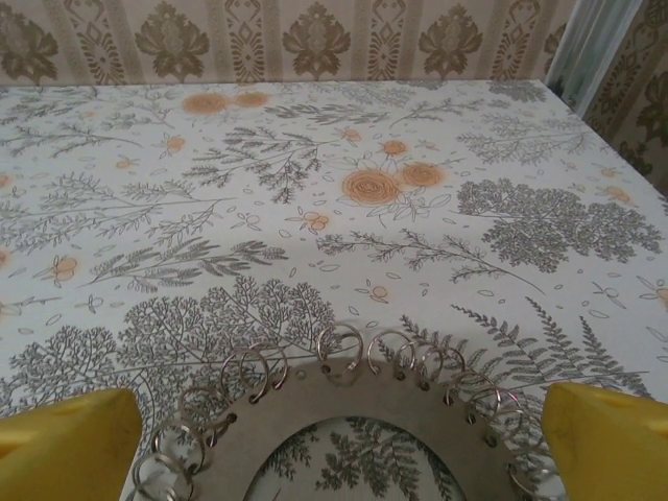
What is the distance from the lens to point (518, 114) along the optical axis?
0.375m

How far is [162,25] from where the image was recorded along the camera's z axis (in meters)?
0.386

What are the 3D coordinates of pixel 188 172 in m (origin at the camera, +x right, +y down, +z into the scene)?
(-0.106, -0.055, 0.291)

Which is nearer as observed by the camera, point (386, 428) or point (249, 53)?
point (386, 428)

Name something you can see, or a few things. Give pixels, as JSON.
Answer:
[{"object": "grey ring-edged plate", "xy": [344, 401]}]

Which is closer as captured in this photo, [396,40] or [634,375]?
[634,375]

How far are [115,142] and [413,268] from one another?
0.250 metres

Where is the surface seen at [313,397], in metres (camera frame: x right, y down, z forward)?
(-0.010, 0.064, 0.177)

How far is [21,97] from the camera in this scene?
1.172 ft

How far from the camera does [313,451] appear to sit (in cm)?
16.4

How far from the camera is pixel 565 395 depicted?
86 mm

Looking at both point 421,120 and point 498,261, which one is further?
point 421,120

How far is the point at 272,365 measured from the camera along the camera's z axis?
0.190 meters

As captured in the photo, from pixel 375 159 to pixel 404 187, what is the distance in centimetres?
3.9

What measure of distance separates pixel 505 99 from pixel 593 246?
0.202m

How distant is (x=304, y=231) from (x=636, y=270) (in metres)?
0.202

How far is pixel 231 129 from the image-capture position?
333 mm

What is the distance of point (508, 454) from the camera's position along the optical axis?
0.535 feet
